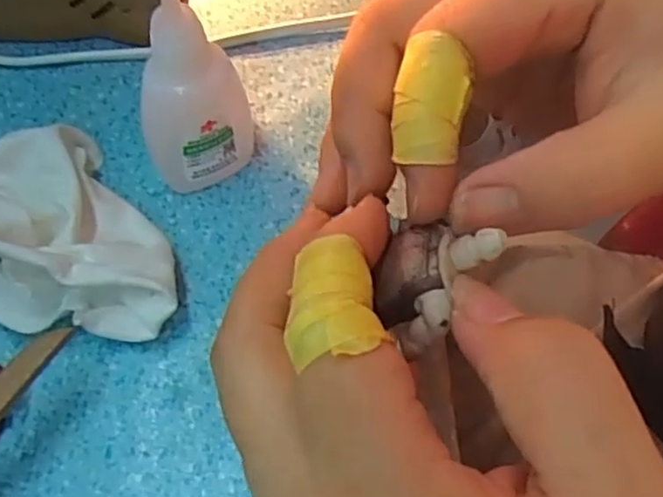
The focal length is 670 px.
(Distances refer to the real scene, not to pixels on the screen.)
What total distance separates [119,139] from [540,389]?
17.8cm

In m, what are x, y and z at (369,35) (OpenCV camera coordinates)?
(0.009, -0.052, 0.165)

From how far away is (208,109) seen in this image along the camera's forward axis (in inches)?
7.96

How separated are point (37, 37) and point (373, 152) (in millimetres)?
171

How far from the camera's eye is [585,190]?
14.3 cm

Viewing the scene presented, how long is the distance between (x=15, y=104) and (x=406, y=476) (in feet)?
0.690

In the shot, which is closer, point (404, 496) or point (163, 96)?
point (404, 496)

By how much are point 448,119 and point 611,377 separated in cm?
6.4

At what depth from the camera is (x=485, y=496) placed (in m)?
0.112

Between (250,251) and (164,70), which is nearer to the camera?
(164,70)

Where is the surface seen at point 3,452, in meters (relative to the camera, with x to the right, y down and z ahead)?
(-0.092, 0.057, 0.185)

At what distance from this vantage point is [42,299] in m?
0.194

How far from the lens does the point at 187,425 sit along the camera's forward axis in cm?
19.0

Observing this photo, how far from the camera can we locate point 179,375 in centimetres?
19.8

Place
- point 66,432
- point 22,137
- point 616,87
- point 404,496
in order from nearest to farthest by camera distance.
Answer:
point 404,496
point 616,87
point 66,432
point 22,137

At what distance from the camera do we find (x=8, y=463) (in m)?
0.183

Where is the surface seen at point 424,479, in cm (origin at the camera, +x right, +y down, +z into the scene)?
(1.5, 3.8, 11.0)

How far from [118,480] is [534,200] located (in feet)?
0.432

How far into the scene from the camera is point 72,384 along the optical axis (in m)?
0.195

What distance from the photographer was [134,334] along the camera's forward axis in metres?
0.196

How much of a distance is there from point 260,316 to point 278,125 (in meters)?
0.117

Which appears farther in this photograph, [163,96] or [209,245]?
[209,245]

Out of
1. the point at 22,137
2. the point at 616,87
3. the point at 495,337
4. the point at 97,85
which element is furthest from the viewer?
the point at 97,85
